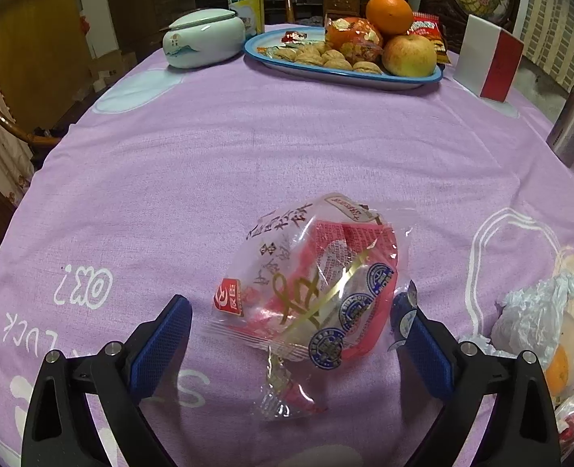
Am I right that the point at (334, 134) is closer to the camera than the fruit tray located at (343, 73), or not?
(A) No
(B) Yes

B

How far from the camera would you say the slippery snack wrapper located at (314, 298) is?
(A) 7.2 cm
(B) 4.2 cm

A

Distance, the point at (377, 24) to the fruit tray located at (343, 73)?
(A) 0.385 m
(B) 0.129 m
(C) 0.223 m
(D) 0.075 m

B

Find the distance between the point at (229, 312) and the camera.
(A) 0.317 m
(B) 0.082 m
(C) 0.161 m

B

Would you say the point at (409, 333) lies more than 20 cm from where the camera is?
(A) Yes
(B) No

B

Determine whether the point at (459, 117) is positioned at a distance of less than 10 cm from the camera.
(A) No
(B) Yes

A

